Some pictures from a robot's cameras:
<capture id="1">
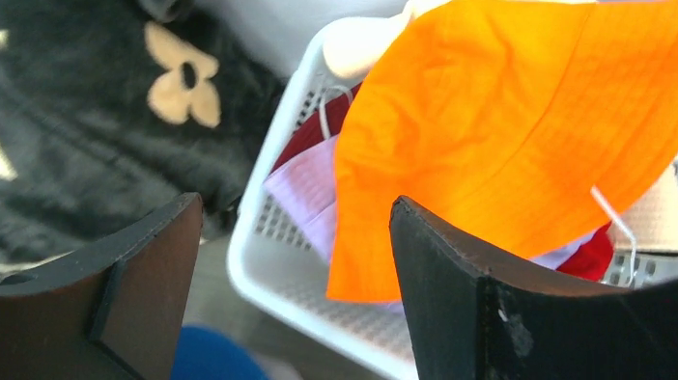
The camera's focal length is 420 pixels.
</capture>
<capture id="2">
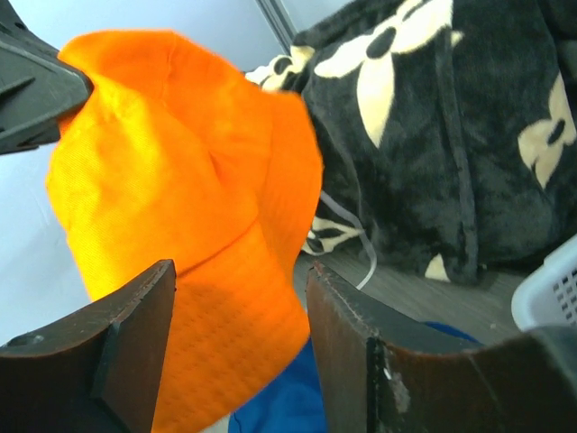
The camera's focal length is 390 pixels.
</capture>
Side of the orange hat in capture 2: left.
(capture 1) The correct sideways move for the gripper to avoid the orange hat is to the left.
